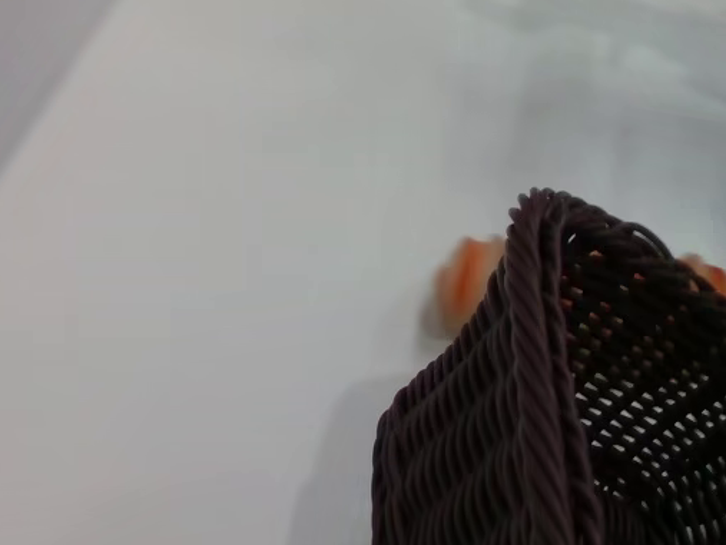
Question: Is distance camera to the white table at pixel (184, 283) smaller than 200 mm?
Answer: nope

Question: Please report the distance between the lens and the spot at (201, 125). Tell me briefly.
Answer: That's 468 mm.

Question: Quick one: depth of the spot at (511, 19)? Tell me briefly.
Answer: Roughly 560 mm from the viewpoint.

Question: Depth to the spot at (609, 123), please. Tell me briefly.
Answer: That's 517 mm.

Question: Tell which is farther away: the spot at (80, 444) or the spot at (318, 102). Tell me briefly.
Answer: The spot at (318, 102) sits farther back.

